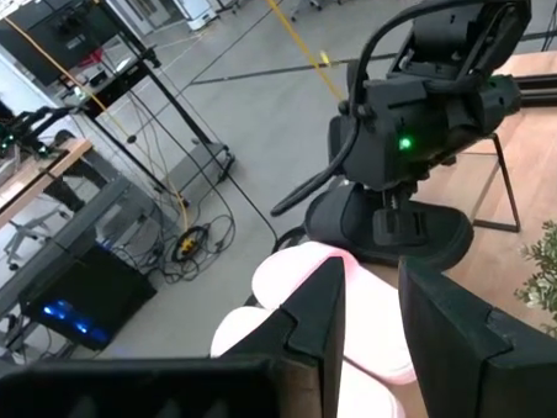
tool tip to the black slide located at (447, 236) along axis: 26.7 cm
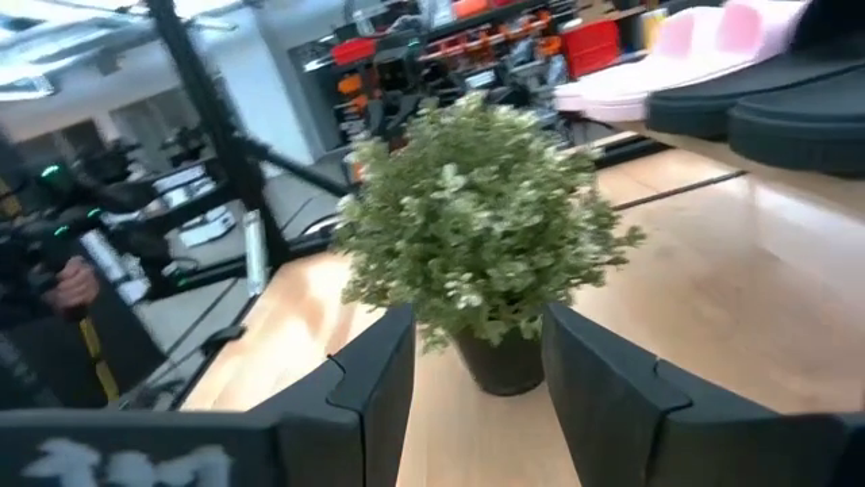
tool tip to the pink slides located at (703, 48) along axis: 34.7 cm
